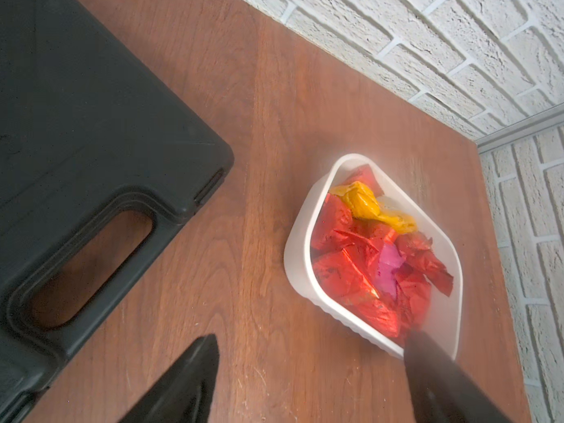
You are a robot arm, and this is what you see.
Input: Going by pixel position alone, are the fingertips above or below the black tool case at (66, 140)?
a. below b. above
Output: a. below
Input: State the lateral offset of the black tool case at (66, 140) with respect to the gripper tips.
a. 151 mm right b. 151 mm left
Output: b. 151 mm left
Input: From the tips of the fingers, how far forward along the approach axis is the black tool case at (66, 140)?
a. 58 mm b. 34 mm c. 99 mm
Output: c. 99 mm
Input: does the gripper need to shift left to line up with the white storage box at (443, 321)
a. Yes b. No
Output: b. No
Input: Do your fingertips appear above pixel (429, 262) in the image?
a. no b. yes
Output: a. no
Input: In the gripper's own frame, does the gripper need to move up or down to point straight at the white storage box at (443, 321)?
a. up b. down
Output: b. down
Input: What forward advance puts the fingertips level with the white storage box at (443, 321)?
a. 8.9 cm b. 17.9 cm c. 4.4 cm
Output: b. 17.9 cm
